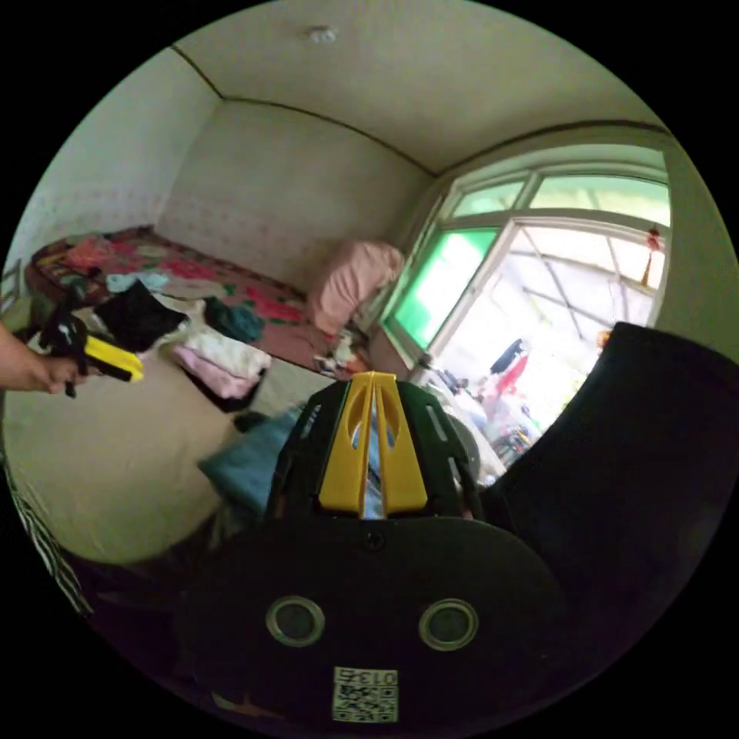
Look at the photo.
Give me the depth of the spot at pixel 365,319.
The depth of the spot at pixel 365,319 is 79.9in.
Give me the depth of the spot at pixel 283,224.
The depth of the spot at pixel 283,224 is 88.4in.
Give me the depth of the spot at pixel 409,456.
The depth of the spot at pixel 409,456 is 2.9in.
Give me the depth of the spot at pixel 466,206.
The depth of the spot at pixel 466,206 is 69.8in.
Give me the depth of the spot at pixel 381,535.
The depth of the spot at pixel 381,535 is 1.8in.
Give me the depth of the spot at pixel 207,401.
The depth of the spot at pixel 207,401 is 25.6in.
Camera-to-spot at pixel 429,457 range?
Measured from the camera, the spot at pixel 429,457 is 2.8in away.
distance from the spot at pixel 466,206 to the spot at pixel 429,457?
The distance from the spot at pixel 466,206 to the spot at pixel 429,457 is 106.2in.
